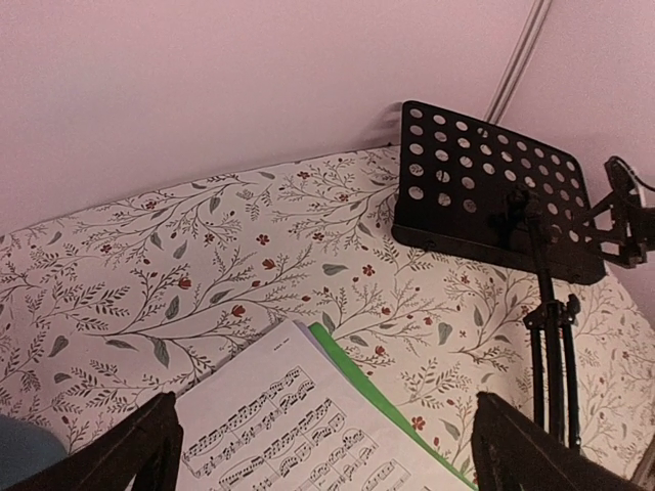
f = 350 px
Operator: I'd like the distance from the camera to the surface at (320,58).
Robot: 0.449 m
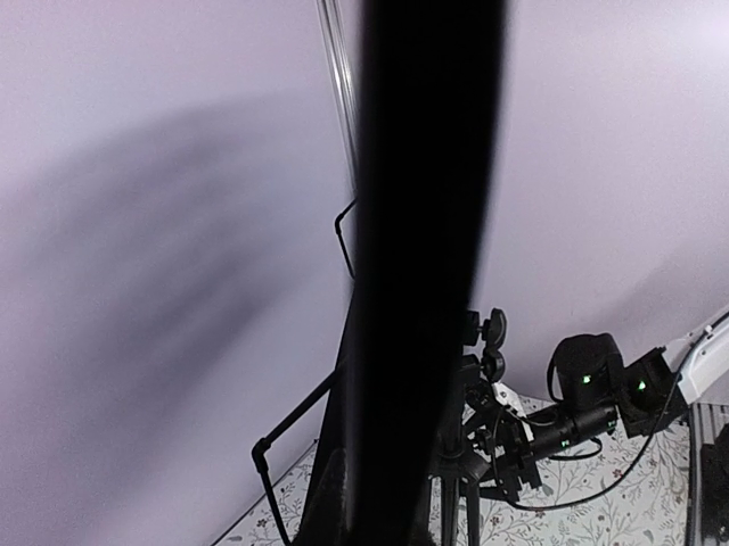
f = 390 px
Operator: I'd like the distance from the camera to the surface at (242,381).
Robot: 0.591 m
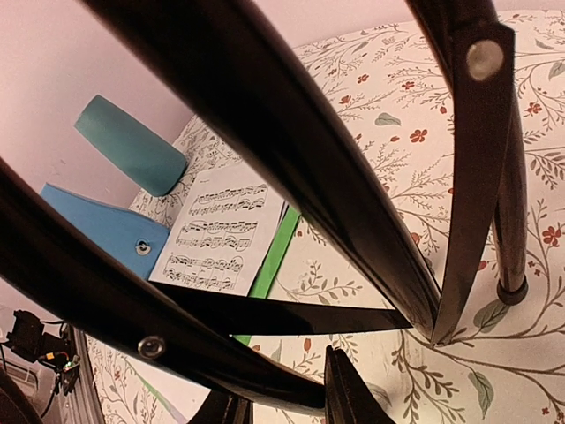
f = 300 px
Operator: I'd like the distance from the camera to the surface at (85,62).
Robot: 0.571 m
